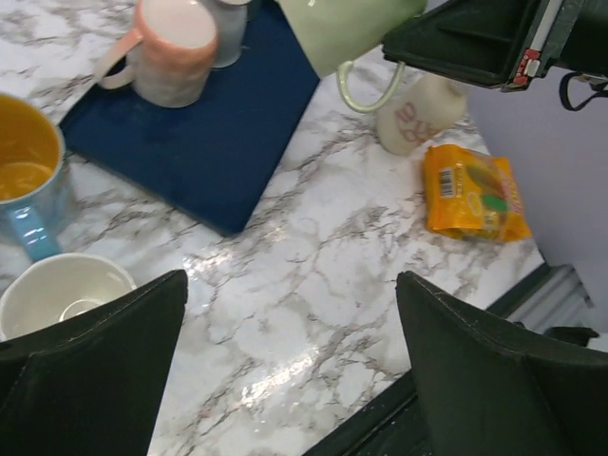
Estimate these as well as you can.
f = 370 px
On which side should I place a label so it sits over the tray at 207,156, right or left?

left

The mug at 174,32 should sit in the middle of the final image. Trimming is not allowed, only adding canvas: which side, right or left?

left

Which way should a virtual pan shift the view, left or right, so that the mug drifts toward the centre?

left

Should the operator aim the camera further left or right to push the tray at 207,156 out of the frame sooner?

right

